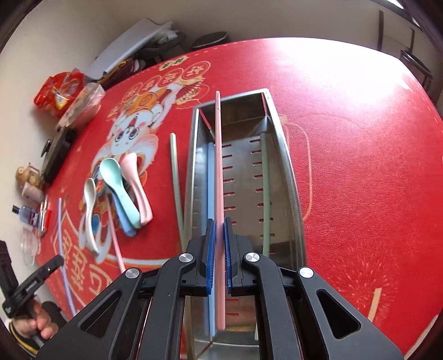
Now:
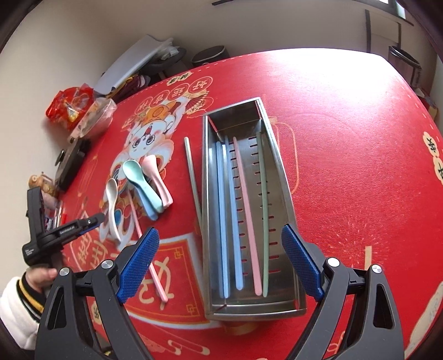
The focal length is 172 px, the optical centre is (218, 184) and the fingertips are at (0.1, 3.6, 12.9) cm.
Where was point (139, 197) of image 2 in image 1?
[115, 206]
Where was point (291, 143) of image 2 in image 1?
[305, 152]
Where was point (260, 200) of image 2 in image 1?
[260, 227]
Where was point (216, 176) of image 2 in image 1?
[205, 189]
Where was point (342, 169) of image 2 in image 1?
[363, 193]
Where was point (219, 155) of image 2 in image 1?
[211, 160]
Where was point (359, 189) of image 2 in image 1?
[379, 220]
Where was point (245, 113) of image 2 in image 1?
[247, 108]
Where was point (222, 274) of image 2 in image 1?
[208, 312]
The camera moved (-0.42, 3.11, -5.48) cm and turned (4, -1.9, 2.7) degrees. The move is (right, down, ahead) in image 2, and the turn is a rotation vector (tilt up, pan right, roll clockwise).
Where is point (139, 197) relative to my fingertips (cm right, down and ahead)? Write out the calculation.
Same point in image 1: (115, 206)
Lens distortion: too large to triangulate
Estimated depth ≈ 26.6 cm
Right of the camera ≈ -13.2 cm
Down from the camera ≈ 2.3 cm
From the fingertips = (right, down, depth) - fingertips = (-13.2, 2.3, 26.6) - (0.1, 3.6, 12.9) = (-13.3, -1.3, 13.7) cm
If I closed now, would that point be between the fingertips? no
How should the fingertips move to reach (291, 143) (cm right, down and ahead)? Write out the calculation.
Same point in image 1: (305, 152)
Lens distortion: large, but it mostly cancels out here
With the camera's turn undone = (305, 152) rotated by (-4, 1.9, -2.7) degrees = (310, 160)
Parallax in x = 310 - 291 = 19 px
Pixels from centre = 310 - 218 = 92 px
Depth = (focal length × move right - pixels from centre × move ahead) / parallax = (172 × (-0.42) - 92 × (-5.48)) / 19 = (-72.24 - (-504.16)) / 19 = 431.92 / 19 = 22.7 cm
Right of the camera ≈ 10.7 cm
Down from the camera ≈ -5.9 cm
From the fingertips = (right, down, depth) - fingertips = (10.7, -5.9, 22.7) - (0.1, 3.6, 12.9) = (10.6, -9.5, 9.8) cm
If I closed now, would that point be between the fingertips? no
